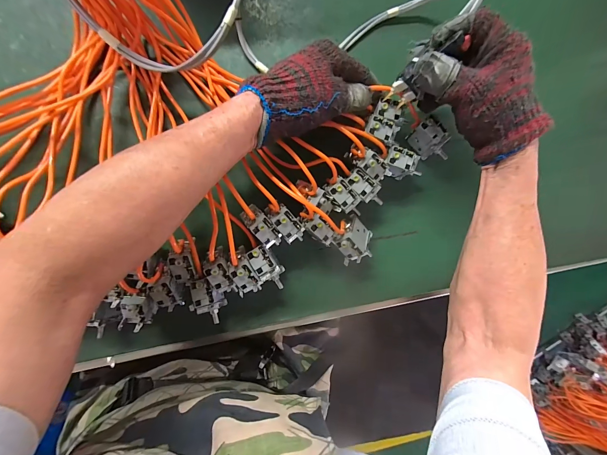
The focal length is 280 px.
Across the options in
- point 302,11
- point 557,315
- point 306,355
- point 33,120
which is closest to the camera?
point 33,120

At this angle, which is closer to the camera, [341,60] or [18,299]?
[18,299]

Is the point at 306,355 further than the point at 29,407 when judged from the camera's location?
Yes

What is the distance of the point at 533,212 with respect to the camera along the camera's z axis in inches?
10.70

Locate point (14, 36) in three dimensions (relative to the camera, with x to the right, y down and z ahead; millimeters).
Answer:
(-343, -226, 344)

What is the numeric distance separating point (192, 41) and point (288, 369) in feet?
1.497

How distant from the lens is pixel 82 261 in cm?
18.8

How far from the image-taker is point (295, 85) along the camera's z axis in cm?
26.3

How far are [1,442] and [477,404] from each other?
0.304 meters

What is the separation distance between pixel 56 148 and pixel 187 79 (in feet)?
0.534

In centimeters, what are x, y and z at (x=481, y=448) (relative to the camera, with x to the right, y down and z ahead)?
(13.0, 16.2, 20.1)

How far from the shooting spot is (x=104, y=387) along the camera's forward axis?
1.213ft

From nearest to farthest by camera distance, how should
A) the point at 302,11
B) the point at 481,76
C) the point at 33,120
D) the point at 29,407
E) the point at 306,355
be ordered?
the point at 29,407 → the point at 481,76 → the point at 33,120 → the point at 302,11 → the point at 306,355

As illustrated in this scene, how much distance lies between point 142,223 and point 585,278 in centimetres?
190.1

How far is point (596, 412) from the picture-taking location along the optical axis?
745 millimetres

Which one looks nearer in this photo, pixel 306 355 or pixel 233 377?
pixel 233 377

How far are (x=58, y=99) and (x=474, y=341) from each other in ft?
1.697

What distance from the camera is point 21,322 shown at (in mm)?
158

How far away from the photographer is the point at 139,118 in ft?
1.101

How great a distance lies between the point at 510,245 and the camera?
275mm

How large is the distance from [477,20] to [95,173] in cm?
35.3

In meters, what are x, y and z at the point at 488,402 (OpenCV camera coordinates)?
(0.152, 0.143, 0.226)

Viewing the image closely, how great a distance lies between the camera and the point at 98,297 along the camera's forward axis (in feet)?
0.684
